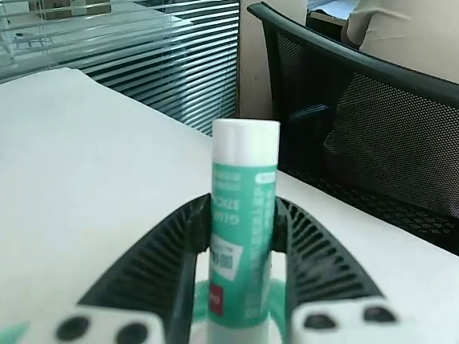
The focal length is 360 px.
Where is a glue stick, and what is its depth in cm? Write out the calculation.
Location: (243, 167)
Endpoints: (211, 230), (272, 232)
Span in pixels = √((272 − 211)² + (232 − 230)²) = 61 px
Real span ≈ 2.1 cm
Distance = focal length × real span ÷ span in pixels = 360 × 2.1 ÷ 61 = 12.4 cm
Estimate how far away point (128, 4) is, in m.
0.797
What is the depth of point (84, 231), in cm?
40.7
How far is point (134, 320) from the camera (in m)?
0.075
